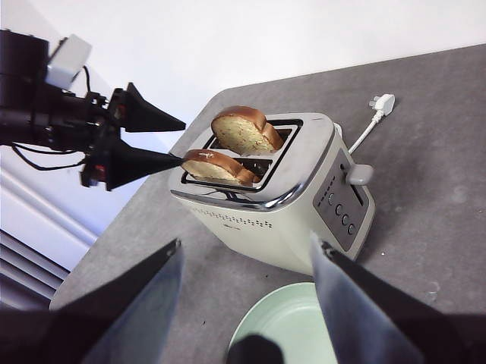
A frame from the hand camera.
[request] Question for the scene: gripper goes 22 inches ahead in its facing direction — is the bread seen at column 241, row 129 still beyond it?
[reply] No.
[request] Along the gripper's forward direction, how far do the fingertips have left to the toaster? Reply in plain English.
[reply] Roughly 8.9 inches ahead of the tips.
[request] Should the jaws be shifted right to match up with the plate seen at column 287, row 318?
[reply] Yes.
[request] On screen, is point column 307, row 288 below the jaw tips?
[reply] Yes.
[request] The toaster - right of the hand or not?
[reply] Yes.
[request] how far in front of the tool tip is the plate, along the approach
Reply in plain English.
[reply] Approx. 9.3 inches.
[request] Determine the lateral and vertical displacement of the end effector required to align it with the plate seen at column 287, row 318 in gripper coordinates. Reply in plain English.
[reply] Move 2.0 inches right and 10.1 inches down.
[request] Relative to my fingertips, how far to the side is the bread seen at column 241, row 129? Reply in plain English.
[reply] Maybe 0.3 inches left.
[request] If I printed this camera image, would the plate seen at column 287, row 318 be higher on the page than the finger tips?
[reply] No.
